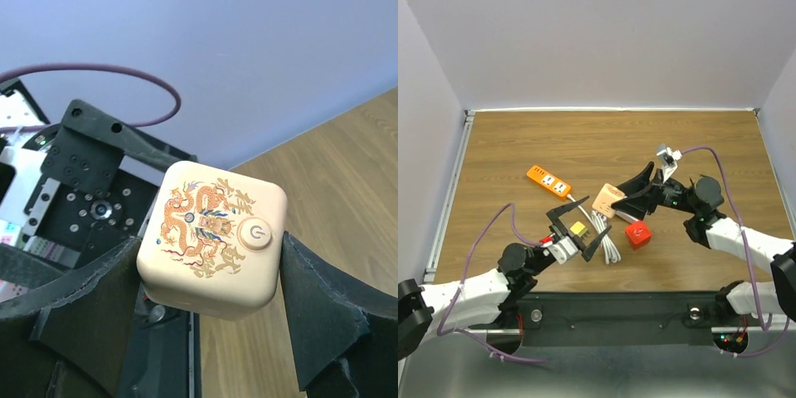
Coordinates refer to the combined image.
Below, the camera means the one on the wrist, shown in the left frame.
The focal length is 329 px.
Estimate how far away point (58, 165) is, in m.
0.232
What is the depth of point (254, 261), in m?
0.130
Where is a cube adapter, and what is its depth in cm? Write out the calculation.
Pixel: (213, 248)
Endpoints: (147, 225), (279, 259)
Size in pixels = sqrt((279 - 147)**2 + (259 - 225)**2) = 136 px
Physical size ~ 5.5 cm
Distance = focal length * physical size / size in pixels = 329 * 5.5 / 136 = 13.3 cm
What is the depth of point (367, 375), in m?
0.062
